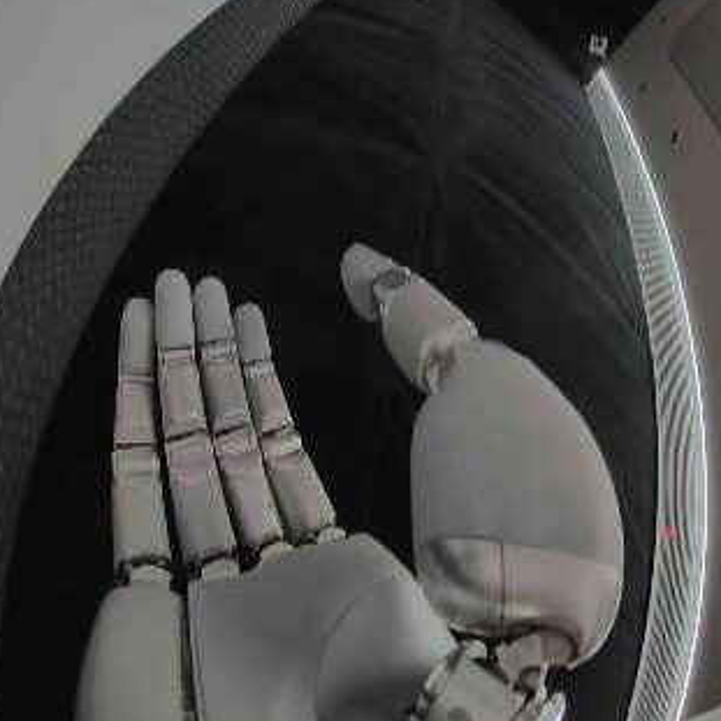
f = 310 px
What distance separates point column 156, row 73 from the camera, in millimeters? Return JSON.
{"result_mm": 150}

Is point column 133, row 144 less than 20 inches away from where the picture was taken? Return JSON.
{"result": true}

